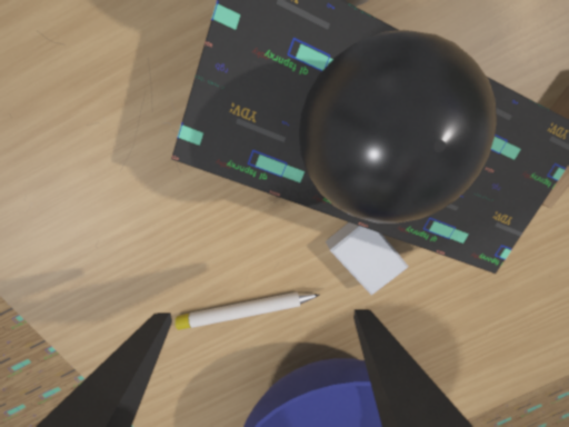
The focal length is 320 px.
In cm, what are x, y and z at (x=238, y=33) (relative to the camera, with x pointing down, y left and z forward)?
(-7.4, 1.9, 13.0)

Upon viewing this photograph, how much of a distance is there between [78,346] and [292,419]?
18.2cm

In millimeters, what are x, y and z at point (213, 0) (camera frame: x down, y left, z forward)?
(-112, 37, 167)

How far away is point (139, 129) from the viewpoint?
184 mm

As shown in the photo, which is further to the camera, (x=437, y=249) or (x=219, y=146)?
(x=437, y=249)

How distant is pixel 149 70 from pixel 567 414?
8.432 feet

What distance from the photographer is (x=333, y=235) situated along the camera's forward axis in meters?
0.219

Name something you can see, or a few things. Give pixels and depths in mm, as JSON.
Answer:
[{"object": "block", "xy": [366, 256], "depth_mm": 211}, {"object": "box", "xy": [268, 99], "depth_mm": 140}, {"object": "ball", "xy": [397, 126], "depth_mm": 86}, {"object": "pen", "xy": [242, 309], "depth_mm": 223}]

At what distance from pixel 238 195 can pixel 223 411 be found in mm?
191

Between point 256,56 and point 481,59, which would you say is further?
point 481,59

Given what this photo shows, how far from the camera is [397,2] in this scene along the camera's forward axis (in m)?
0.176

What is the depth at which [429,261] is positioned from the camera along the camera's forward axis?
23.7cm

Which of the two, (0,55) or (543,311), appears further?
(543,311)

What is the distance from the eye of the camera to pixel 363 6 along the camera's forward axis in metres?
0.175

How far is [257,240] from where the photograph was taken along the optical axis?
0.216 metres

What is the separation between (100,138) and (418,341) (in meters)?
0.278

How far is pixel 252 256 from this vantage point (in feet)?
0.721

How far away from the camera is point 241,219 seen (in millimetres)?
210
